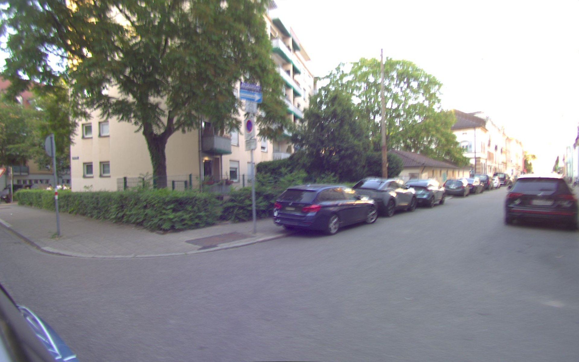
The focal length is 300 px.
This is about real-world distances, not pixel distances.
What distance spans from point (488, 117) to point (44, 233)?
6488 cm

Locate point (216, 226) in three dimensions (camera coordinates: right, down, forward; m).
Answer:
(-2.24, 1.46, 9.76)

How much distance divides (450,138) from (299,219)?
34.5 m

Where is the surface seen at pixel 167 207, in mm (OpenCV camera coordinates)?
(-3612, 807, 9261)

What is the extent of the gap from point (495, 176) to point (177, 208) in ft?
139

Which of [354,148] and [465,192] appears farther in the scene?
[465,192]

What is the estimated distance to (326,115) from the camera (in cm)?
1926

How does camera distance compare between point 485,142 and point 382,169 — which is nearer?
point 382,169

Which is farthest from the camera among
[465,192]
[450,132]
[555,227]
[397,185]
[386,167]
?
[450,132]

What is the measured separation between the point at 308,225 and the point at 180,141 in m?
13.5

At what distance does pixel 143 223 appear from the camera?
999 centimetres

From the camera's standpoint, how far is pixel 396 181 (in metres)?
13.6

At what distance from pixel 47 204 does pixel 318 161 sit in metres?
17.0

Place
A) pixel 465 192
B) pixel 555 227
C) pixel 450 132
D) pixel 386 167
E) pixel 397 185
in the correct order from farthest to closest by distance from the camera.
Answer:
pixel 450 132 > pixel 465 192 > pixel 386 167 > pixel 397 185 > pixel 555 227

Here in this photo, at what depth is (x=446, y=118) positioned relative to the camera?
38886 millimetres

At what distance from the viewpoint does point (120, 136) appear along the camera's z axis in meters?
20.6

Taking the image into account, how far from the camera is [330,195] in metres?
8.75

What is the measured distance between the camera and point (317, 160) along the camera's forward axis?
775 inches

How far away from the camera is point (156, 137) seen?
49.3 ft

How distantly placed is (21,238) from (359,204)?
10.8 meters

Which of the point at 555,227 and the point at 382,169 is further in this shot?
the point at 382,169

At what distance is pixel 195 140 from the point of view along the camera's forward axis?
18.7 meters

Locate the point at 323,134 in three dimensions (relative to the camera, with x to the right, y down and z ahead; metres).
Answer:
(2.31, -2.61, 18.00)
